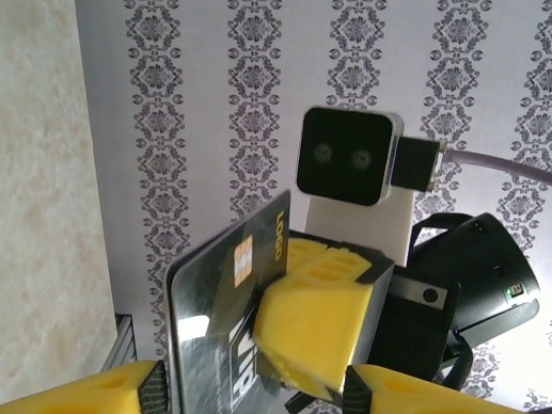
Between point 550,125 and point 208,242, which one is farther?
point 550,125

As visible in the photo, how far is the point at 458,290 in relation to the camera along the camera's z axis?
0.596 ft

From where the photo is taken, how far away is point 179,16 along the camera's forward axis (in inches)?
21.66

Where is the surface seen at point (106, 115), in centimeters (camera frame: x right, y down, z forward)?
(-23.7, -12.7, 58.1)

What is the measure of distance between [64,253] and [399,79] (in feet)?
1.569

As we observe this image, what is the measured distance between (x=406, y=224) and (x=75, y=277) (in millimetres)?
399

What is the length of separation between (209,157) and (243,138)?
0.057 m

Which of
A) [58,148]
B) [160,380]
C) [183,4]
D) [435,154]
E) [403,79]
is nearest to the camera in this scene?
[160,380]

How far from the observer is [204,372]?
9.6 cm

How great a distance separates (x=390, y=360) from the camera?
179 millimetres

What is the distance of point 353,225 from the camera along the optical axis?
20.3 cm

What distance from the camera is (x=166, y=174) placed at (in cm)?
61.3

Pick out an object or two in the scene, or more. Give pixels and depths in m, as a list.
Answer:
- beige marbled tabletop (26, 110): 0.363 m
- patterned striped wall (473, 66): 0.588 m
- dark grey plastic card (222, 344): 0.103 m

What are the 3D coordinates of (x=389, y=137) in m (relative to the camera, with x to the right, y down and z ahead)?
(0.048, -0.029, 0.182)

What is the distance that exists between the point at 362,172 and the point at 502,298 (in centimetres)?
12.7

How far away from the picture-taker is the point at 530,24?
575 millimetres

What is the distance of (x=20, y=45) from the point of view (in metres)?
0.355

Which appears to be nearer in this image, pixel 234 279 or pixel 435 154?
pixel 234 279
